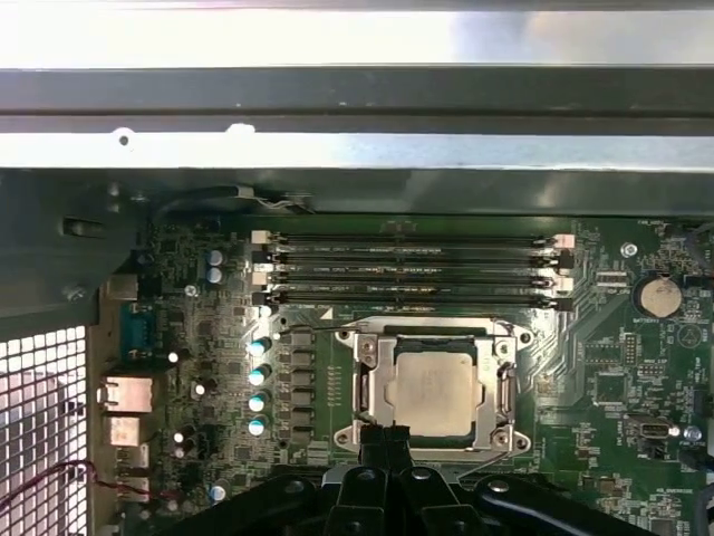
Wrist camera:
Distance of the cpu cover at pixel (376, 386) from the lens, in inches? 8.9 inches
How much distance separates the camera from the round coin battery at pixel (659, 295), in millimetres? 221 millimetres
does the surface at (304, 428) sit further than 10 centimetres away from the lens yes
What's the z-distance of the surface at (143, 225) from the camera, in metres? 0.197 metres
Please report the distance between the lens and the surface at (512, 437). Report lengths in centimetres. 22.8 centimetres
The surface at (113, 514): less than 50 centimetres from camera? yes
